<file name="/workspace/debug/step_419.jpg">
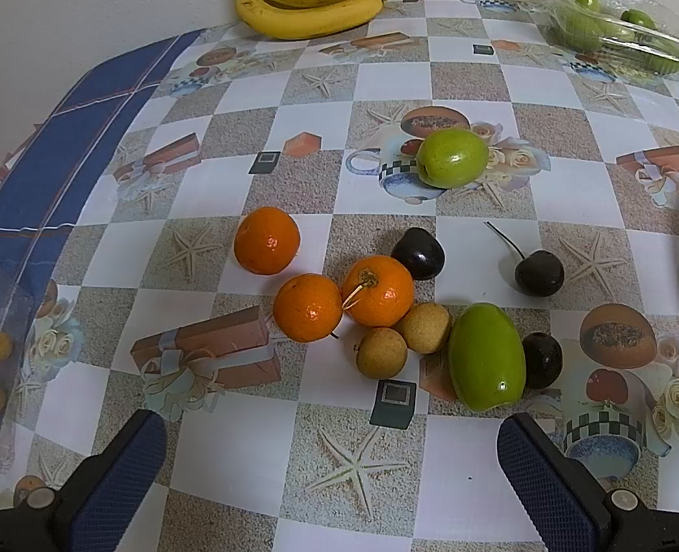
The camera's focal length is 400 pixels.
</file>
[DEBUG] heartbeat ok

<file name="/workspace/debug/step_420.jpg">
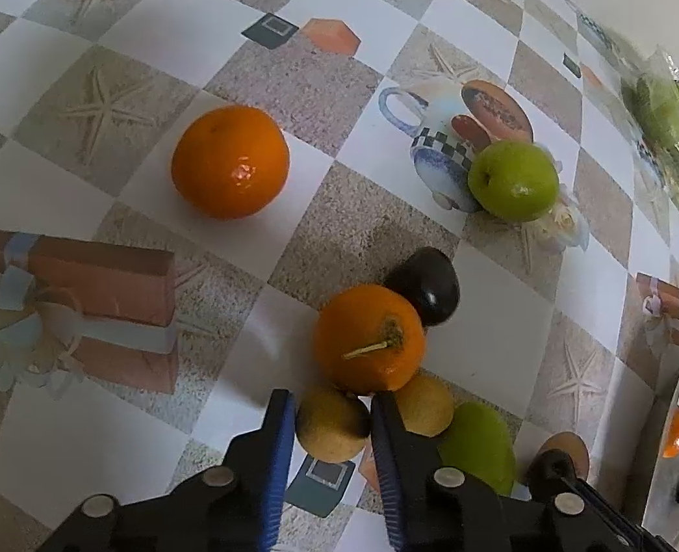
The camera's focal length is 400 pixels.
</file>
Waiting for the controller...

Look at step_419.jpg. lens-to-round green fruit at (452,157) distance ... 8.8 in.
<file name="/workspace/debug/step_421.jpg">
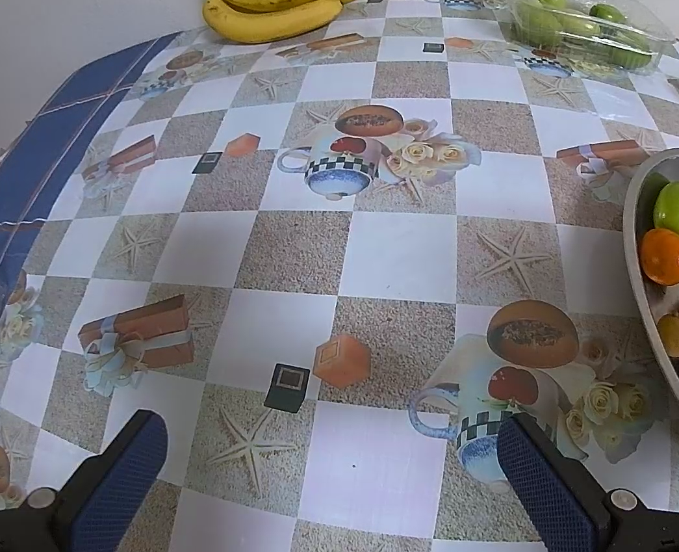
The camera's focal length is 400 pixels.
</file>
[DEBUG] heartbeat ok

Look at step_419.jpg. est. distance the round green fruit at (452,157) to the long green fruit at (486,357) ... 4.8 in.
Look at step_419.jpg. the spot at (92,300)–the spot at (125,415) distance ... 4.0 in.
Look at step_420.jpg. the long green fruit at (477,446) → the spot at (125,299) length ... 5.2 in.
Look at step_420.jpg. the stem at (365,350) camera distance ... 4.5 in.
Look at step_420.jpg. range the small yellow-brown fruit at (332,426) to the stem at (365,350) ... 1.0 in.
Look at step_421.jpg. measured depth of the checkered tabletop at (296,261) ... 9.5 in.
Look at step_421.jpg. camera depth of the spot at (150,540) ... 6.5 in.
